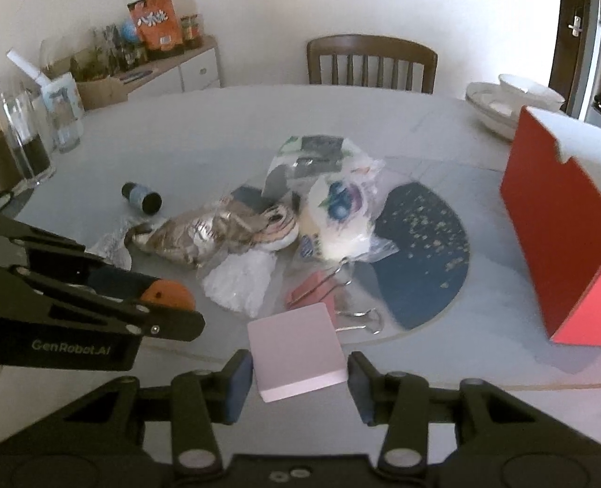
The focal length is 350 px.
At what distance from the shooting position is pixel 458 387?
19.0cm

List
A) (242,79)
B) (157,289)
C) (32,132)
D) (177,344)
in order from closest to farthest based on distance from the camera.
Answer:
1. (157,289)
2. (177,344)
3. (32,132)
4. (242,79)

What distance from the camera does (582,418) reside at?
155 mm

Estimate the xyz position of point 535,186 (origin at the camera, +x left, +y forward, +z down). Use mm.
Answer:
(-209, 259, -56)

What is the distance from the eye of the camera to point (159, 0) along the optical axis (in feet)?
2.923

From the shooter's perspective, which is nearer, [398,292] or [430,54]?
[398,292]

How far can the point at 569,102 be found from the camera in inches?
86.29

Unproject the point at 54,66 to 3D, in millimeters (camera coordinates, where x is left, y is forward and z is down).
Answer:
(698, 718, -532)

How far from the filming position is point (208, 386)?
0.096 meters

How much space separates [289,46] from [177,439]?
1349mm

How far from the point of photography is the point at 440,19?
0.972 m

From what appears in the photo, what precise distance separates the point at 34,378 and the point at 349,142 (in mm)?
340

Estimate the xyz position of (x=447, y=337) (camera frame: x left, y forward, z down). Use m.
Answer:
(-0.101, 0.219, 0.063)

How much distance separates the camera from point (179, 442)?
0.189ft

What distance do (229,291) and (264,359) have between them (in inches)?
4.34

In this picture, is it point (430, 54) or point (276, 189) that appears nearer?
point (276, 189)

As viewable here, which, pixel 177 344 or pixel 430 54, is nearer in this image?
pixel 177 344

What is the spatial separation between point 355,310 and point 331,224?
64 millimetres

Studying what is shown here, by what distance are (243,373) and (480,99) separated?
1.815ft

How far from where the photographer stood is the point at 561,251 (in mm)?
205

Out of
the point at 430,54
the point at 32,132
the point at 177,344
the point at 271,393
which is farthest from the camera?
the point at 430,54

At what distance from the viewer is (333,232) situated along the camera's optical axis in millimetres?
252

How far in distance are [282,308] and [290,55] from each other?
121.0cm
